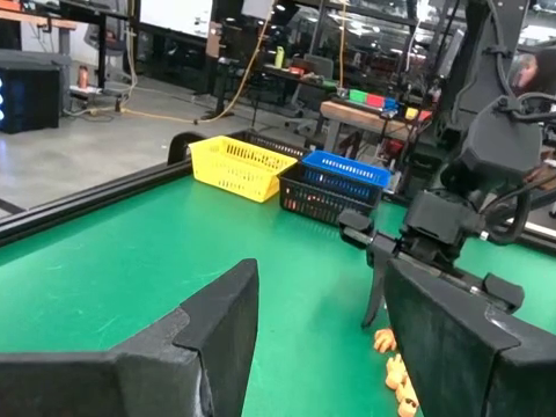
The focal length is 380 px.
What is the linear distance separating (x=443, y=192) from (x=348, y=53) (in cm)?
385.2

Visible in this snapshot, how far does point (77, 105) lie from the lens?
4.426 m

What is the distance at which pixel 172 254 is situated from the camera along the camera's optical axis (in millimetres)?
434

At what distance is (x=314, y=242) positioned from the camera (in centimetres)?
53.3

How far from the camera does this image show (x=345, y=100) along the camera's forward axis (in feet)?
7.297

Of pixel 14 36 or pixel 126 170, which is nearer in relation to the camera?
pixel 126 170

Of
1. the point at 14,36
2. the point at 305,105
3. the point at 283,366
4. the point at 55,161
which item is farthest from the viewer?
the point at 305,105

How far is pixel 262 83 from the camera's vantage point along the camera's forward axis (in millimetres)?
4475

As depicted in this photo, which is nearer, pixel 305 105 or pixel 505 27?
pixel 505 27

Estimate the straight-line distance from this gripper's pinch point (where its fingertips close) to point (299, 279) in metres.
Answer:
0.338

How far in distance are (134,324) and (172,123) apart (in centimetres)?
458.9

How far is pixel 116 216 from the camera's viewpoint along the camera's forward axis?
1.579ft

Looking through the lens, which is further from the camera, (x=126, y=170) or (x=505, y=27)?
(x=126, y=170)

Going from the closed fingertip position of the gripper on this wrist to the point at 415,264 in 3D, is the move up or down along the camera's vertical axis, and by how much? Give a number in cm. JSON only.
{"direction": "down", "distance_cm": 3.3}

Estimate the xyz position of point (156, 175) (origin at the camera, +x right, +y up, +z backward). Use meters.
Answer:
(-0.188, 0.051, -0.591)

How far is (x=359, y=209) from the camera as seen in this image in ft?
1.853

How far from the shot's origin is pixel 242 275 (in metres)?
0.093

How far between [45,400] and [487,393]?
0.062 meters

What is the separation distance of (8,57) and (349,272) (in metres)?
4.187

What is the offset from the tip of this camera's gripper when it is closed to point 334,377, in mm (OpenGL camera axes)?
(35, -123, -206)

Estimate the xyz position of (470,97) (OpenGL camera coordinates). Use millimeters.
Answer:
(221, 127, -424)

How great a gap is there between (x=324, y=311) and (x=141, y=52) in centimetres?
520.2

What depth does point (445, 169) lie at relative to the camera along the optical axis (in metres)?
0.375

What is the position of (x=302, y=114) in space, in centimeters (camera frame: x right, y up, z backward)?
(32.9, 123.4, -493.6)

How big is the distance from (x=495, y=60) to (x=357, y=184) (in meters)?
0.289

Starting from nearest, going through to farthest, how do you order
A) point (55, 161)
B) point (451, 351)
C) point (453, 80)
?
point (451, 351)
point (453, 80)
point (55, 161)

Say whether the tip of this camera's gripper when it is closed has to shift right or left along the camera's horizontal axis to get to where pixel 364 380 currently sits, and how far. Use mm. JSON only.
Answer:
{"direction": "right", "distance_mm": 61}
